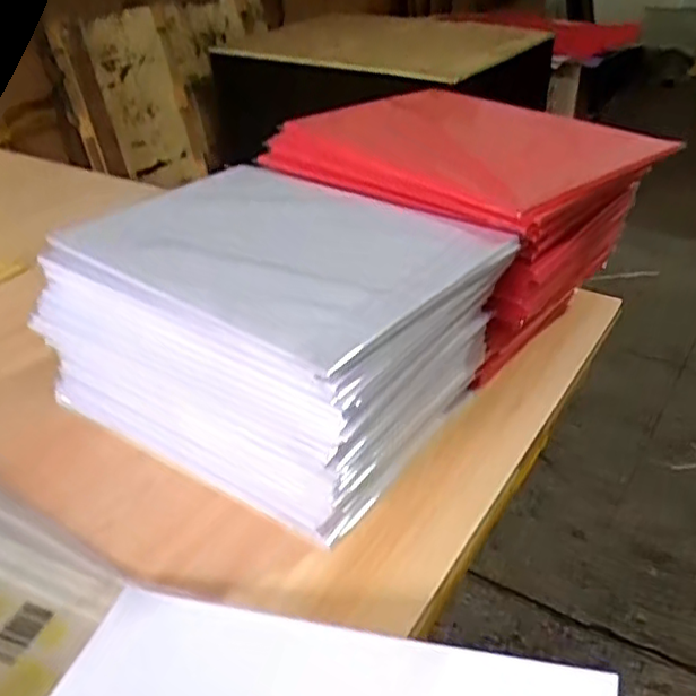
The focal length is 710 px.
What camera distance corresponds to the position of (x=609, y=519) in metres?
1.582

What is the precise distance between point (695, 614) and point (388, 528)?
1090 millimetres

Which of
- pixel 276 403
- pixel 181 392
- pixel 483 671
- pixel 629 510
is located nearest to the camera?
pixel 483 671

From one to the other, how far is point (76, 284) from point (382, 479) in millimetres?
268

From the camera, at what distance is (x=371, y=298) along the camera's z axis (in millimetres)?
460

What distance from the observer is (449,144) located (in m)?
0.683

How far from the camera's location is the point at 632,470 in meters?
1.683

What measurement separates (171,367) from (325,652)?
216 mm

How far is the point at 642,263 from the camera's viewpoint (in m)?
2.467

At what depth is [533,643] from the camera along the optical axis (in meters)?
1.305

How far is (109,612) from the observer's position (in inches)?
17.55

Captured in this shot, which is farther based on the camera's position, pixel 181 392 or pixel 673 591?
pixel 673 591

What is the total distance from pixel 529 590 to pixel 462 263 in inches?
43.31

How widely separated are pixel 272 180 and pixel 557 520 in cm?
116.5

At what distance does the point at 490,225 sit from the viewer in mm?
534

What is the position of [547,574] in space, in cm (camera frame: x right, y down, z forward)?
(40.5, 46.0, 144.8)

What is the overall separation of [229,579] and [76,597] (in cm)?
9.8

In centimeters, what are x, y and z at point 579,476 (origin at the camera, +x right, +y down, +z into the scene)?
(54.5, 30.3, 168.2)

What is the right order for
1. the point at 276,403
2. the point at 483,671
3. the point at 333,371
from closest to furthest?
1. the point at 483,671
2. the point at 333,371
3. the point at 276,403

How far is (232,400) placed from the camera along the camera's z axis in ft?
1.558

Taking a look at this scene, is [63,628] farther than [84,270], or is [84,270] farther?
[84,270]

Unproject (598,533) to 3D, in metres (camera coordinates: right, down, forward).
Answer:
(0.539, 0.400, 1.534)

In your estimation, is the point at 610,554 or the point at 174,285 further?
the point at 610,554
